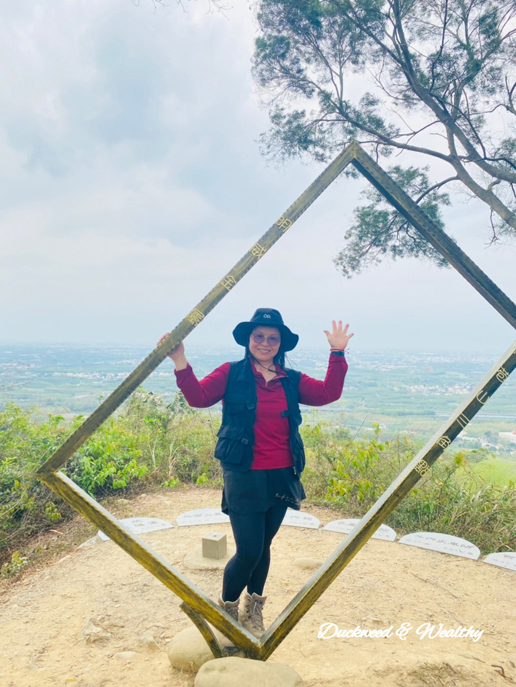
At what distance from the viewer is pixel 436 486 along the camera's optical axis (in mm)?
5328

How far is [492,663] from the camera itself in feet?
8.49

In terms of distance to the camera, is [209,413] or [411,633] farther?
[209,413]

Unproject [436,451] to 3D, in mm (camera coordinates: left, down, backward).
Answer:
(-936, 566, -2391)

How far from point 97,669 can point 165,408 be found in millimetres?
4852

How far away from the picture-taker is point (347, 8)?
18.3 ft

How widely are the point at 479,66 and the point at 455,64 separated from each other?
0.92 ft

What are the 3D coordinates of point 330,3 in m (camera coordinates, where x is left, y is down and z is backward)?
(-0.89, -4.16, -5.57)

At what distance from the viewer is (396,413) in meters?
6.79

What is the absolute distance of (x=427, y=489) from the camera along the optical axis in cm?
530

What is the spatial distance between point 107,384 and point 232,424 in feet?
16.7

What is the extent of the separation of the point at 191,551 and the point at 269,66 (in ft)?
19.6

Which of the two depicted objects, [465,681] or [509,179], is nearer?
[465,681]

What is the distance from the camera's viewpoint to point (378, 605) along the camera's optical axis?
3359 mm

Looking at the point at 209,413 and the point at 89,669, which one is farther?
the point at 209,413

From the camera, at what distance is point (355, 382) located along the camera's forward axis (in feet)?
20.8

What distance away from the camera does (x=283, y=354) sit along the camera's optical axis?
2.68 meters

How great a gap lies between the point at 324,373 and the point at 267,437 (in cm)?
72

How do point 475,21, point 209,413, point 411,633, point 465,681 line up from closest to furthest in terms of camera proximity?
point 465,681 → point 411,633 → point 475,21 → point 209,413

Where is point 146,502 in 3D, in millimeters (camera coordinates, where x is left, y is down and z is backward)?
(1372, 1969, -5621)

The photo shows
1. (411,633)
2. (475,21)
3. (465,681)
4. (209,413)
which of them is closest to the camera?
(465,681)

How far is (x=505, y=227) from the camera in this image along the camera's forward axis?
5.73 m

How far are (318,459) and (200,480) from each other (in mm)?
1617
